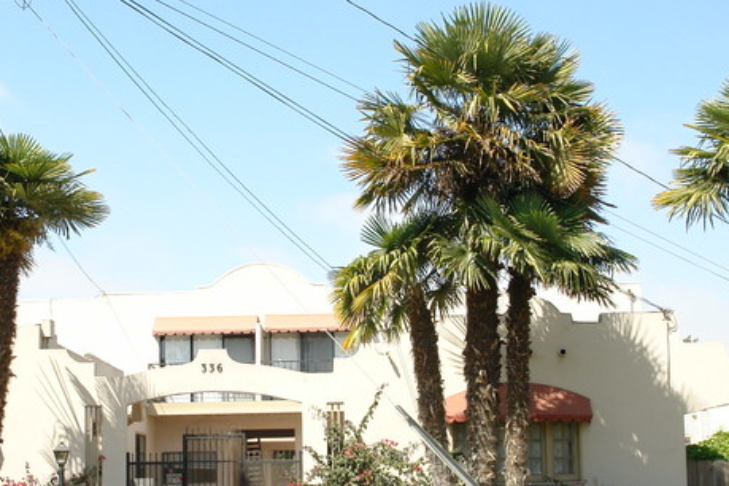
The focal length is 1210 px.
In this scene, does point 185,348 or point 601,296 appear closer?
point 601,296

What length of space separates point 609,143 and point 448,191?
8.46 feet

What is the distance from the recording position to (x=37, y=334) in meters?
23.0

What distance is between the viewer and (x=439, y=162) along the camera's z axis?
1938 cm

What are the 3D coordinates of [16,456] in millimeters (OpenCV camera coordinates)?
(-6528, 3996, 22228)

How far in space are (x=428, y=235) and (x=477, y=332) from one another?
5.73ft

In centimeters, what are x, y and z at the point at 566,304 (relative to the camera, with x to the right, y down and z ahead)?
(590, 182, 3604)

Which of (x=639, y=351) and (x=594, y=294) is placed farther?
(x=639, y=351)

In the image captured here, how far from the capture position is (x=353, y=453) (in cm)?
2095

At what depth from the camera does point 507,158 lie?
1912cm

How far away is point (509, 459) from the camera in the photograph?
19.3 metres

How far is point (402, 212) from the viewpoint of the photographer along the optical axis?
20.0m

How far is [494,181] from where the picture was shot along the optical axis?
19.6m

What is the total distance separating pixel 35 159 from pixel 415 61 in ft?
20.8

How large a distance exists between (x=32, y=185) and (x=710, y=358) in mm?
12722

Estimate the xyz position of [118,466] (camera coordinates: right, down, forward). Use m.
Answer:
(-4.49, 4.06, 21.68)

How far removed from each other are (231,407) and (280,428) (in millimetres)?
3938

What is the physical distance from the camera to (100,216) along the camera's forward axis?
2073cm

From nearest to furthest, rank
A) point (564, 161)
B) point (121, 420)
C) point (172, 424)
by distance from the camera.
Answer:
point (564, 161) < point (121, 420) < point (172, 424)

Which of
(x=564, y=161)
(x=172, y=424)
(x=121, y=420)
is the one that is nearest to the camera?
(x=564, y=161)

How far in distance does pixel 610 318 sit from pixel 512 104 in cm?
597

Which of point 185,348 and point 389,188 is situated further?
point 185,348

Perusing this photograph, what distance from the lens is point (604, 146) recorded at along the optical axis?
755 inches
